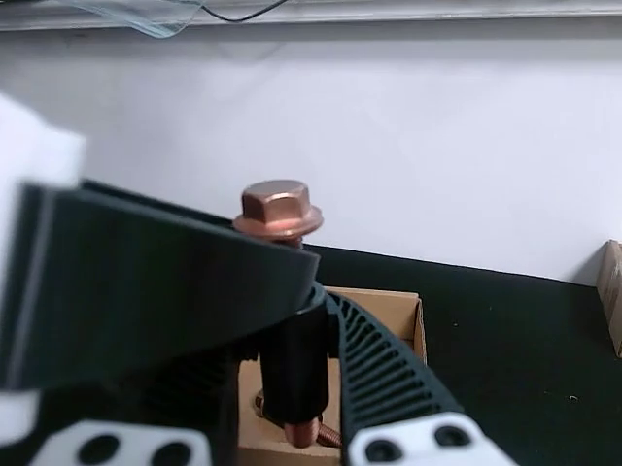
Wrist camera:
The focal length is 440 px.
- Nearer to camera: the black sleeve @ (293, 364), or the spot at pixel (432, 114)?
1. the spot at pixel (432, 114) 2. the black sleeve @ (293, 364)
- 2. the black sleeve @ (293, 364)
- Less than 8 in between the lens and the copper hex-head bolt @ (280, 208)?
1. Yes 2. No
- 1. Yes
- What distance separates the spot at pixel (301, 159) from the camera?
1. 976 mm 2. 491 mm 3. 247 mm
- 2. 491 mm
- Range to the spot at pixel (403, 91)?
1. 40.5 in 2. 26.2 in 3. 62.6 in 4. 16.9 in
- 4. 16.9 in
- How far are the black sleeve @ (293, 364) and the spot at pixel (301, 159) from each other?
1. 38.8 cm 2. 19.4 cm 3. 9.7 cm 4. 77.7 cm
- 1. 38.8 cm
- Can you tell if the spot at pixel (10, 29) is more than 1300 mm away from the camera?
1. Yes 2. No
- 2. No
